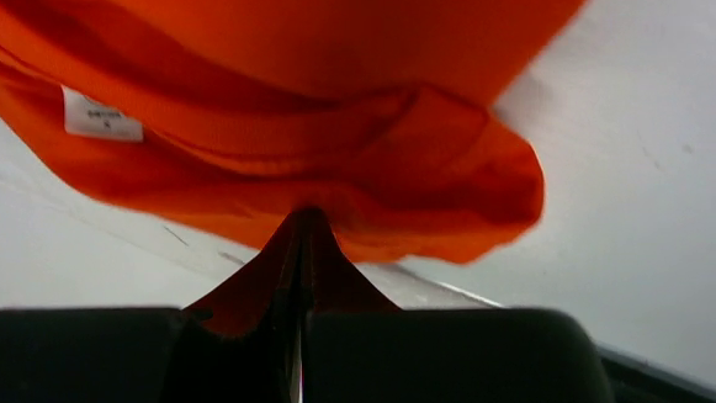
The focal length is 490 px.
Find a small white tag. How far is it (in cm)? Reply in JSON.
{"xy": [90, 117], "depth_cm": 16.3}
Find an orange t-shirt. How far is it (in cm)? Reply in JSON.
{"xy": [312, 27], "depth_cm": 11.8}
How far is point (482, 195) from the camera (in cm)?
14.5
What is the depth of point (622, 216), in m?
0.17
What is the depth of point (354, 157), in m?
0.14
